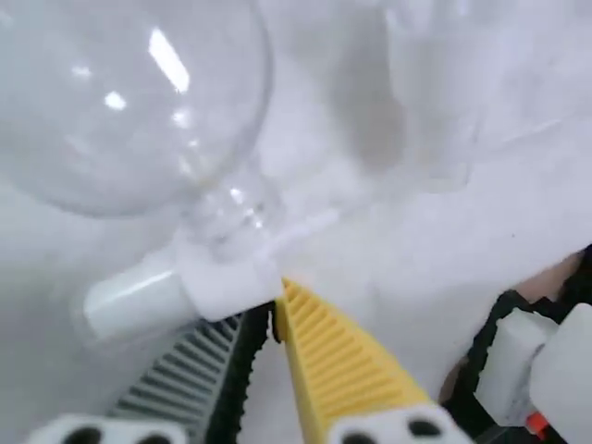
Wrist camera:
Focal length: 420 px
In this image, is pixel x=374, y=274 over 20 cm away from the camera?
no
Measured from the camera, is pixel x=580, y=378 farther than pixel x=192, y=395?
yes
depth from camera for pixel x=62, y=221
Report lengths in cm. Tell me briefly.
Pixel x=62, y=221 sits about 9.0 cm away.
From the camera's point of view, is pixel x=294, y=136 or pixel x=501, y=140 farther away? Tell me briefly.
Pixel x=501, y=140 sits farther back.
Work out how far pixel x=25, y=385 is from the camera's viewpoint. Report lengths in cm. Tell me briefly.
I'd estimate 10.6 cm.
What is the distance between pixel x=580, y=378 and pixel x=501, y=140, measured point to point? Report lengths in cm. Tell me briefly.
Straight line: 8.1 cm.
